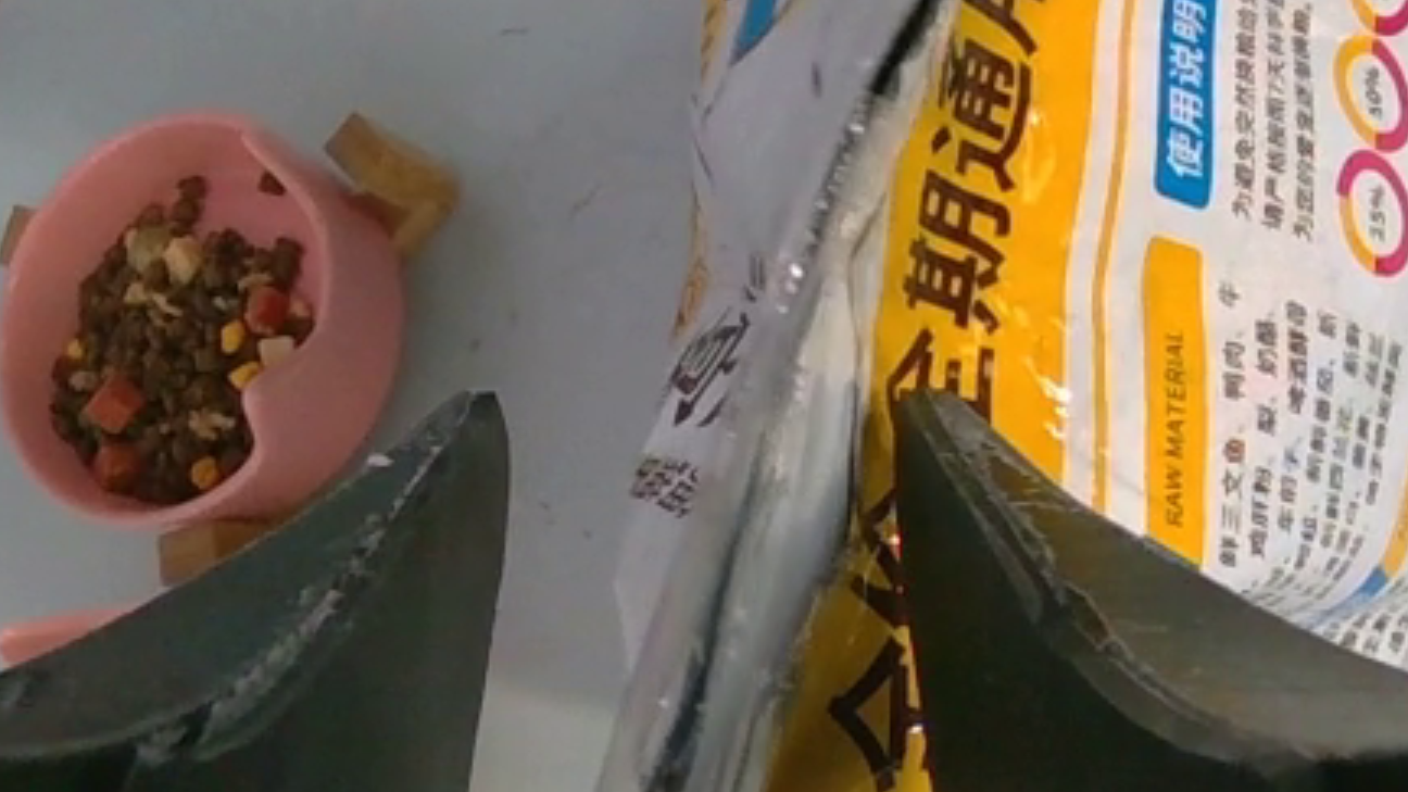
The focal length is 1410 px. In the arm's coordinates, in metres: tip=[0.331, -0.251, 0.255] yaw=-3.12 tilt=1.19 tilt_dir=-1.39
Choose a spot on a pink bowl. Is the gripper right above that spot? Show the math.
Pink bowl: at (311, 405)
Where the gripper would land: (1047, 564)
Error right in the image ≈ -0.194 m
Error up in the image ≈ 0.046 m
Image right, in the arm's axes = (cos(yaw), sin(yaw)) = (cos(-3.12), sin(-3.12)) = (-1.000, -0.022)
Image up, in the arm's axes = (-sin(yaw), cos(yaw)) = (0.022, -1.000)
Move = error right × image right + error up × image up = -0.194 × (-1.000, -0.022) + 0.046 × (0.022, -1.000) = (0.195, -0.042) m
Target = tip + move = (0.331, -0.251) + (0.195, -0.042) = (0.526, -0.293) m
Length of the move = √(0.195² + (-0.042)²) = 0.199 m
Lined up (within 0.02 m)? 0.199 ≥ 0.02, so no
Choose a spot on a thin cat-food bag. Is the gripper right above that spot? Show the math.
Thin cat-food bag: at (1204, 197)
Where the gripper would land: (1047, 564)
Error right in the image ≈ 0.053 m
Error up in the image ≈ 0.034 m
Image right, in the arm's axes = (cos(yaw), sin(yaw)) = (cos(-3.12), sin(-3.12)) = (-1.000, -0.022)
Image up, in the arm's axes = (-sin(yaw), cos(yaw)) = (0.022, -1.000)
Move = error right × image right + error up × image up = 0.053 × (-1.000, -0.022) + 0.034 × (0.022, -1.000) = (-0.052, -0.035) m
Target = tip + move = (0.331, -0.251) + (-0.052, -0.035) = (0.279, -0.286) m
Length of the move = √((-0.052)² + (-0.035)²) = 0.063 m
Lined up (within 0.02 m)? 0.063 ≥ 0.02, so no
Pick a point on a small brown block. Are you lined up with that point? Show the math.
Small brown block: at (389, 164)
Where the gripper would land: (1047, 564)
Error right in the image ≈ -0.179 m
Error up in the image ≈ 0.120 m
Image right, in the arm's axes = (cos(yaw), sin(yaw)) = (cos(-3.12), sin(-3.12)) = (-1.000, -0.022)
Image up, in the arm's axes = (-sin(yaw), cos(yaw)) = (0.022, -1.000)
Move = error right × image right + error up × image up = -0.179 × (-1.000, -0.022) + 0.120 × (0.022, -1.000) = (0.182, -0.116) m
Target = tip + move = (0.331, -0.251) + (0.182, -0.116) = (0.513, -0.367) m
Length of the move = √(0.182² + (-0.116)²) = 0.216 m
Lined up (within 0.02 m)? 0.216 ≥ 0.02, so no
